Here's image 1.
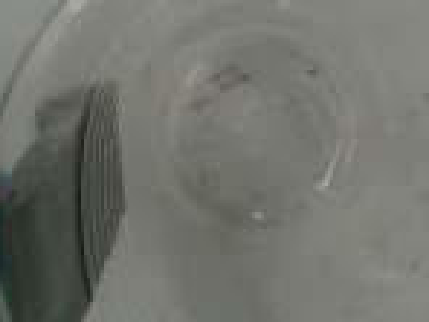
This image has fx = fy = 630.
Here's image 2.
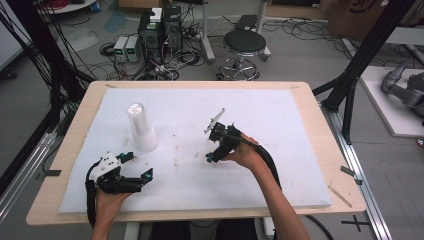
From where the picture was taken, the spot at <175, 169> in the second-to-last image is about 6.0in away.
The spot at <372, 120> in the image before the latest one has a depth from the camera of 6.2in.
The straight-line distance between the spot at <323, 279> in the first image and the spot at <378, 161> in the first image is 1.3in.
